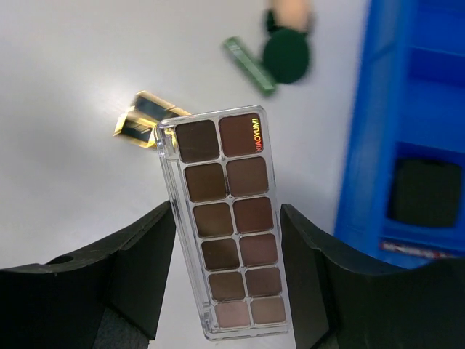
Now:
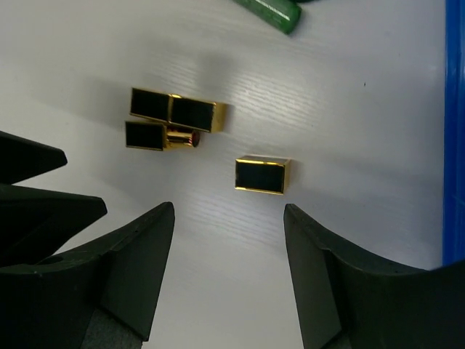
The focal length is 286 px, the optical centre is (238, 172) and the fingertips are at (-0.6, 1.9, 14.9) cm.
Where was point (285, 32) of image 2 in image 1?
[263, 95]
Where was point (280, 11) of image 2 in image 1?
[264, 85]
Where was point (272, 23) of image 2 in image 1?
[259, 87]
